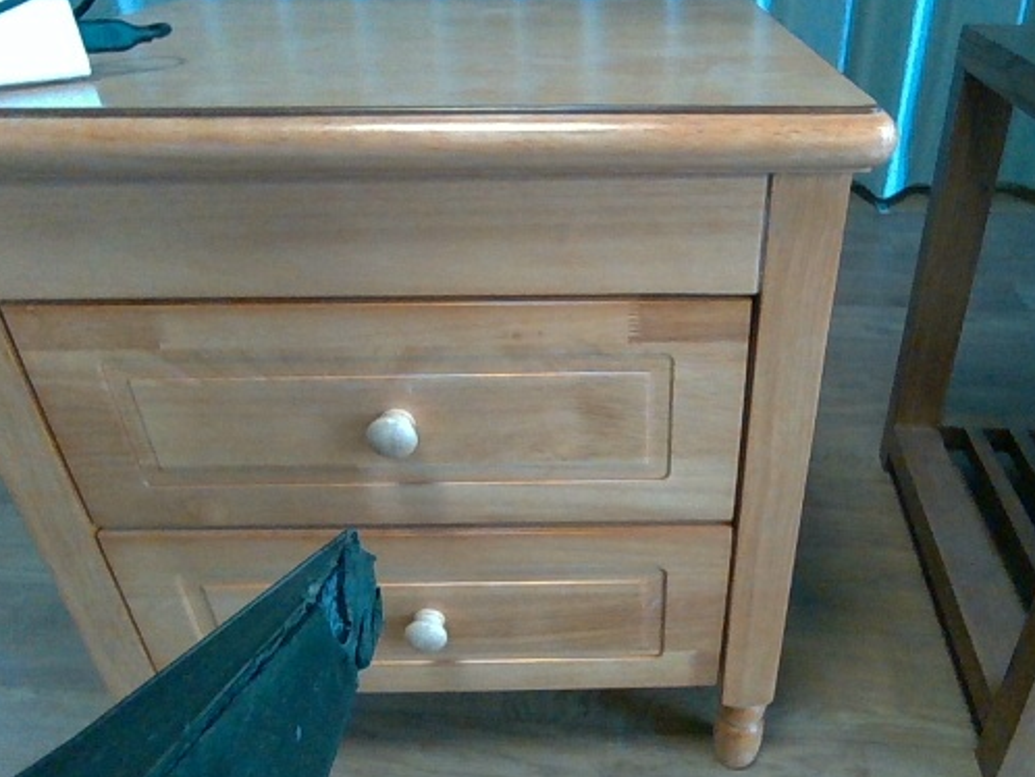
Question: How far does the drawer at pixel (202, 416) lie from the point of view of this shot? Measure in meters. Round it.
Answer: 0.44 m

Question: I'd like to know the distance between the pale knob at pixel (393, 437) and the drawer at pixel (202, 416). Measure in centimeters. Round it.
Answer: 11 cm

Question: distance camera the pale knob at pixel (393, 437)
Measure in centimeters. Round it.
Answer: 42 cm

